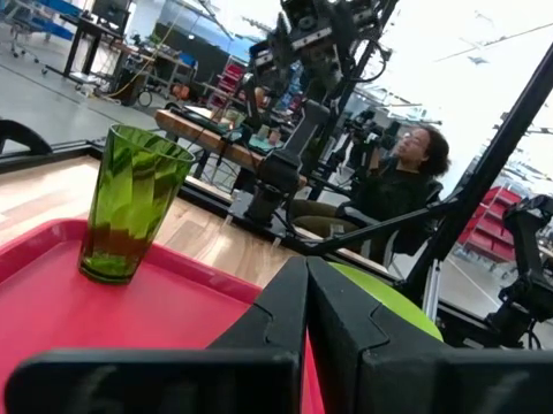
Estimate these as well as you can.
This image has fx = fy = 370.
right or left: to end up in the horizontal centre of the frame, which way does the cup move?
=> right
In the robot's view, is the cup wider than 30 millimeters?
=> Yes
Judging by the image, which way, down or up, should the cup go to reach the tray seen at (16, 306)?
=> down
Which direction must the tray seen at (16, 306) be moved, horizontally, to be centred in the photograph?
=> right
